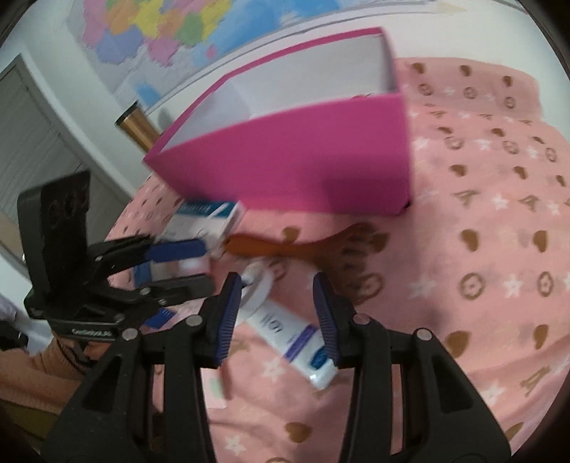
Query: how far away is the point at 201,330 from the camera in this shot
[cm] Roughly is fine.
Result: The camera is 7 centimeters from the point at 201,330.
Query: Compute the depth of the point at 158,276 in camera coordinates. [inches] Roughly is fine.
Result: Around 8 inches.
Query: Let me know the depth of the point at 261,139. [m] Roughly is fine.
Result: I'd say 0.14 meters.
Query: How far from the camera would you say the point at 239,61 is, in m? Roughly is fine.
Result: 0.34 meters.
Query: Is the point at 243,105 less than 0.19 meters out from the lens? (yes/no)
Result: no
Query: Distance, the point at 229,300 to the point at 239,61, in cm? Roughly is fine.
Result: Estimated: 43 centimeters.
